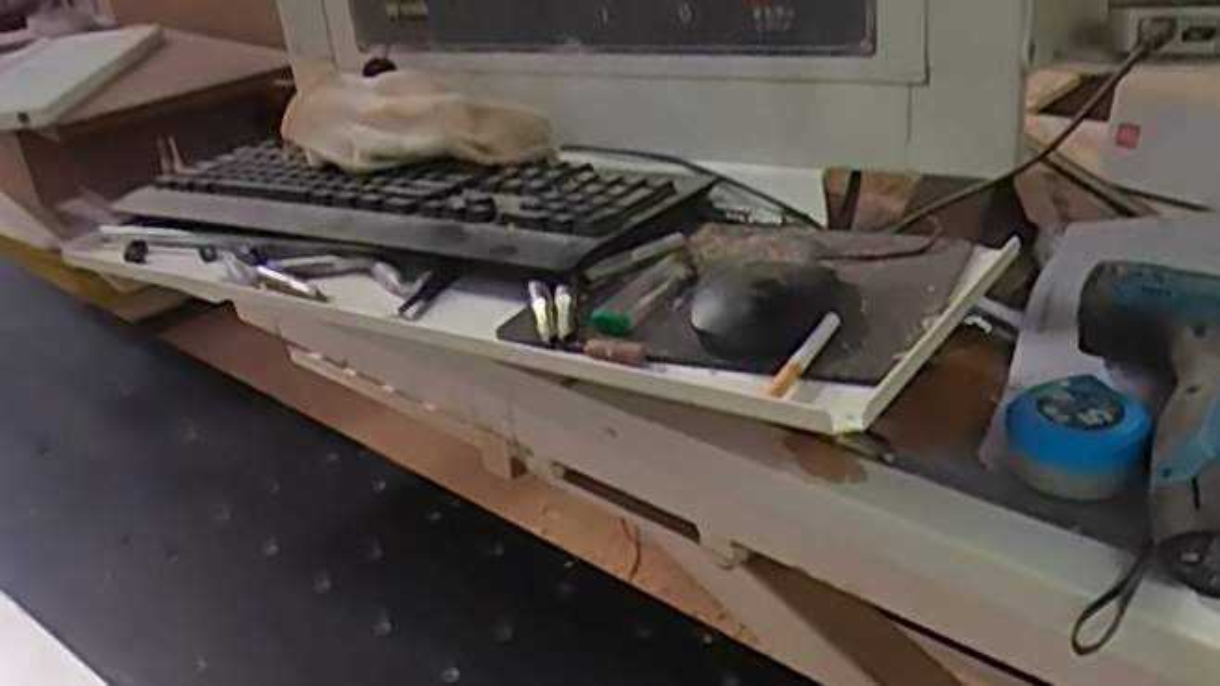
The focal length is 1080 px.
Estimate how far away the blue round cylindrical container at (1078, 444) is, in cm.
55.0
